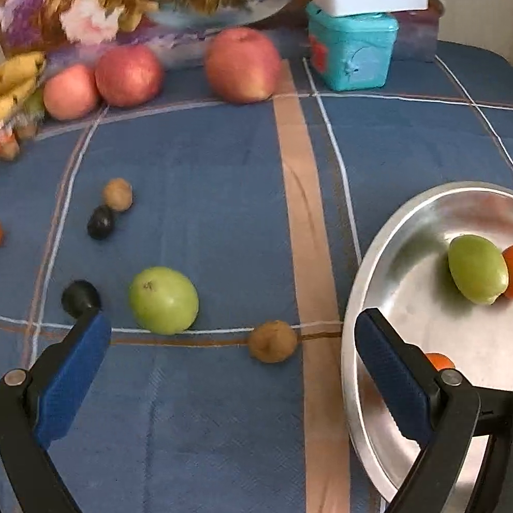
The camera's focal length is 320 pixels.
After swapping the positions of the brown fruit at column 274, row 341 and the green apple in an editor, which side of the green apple is the brown fruit at column 274, row 341 on, left or right?
[1] right
[2] left

2

Suppose the green fruit at column 478, row 268 gets nudged to the left in the picture; would it end up more centred?
[1] yes
[2] no

1

Would a person facing the camera see the green apple to the left of the green fruit at column 478, row 268?
[1] yes
[2] no

2

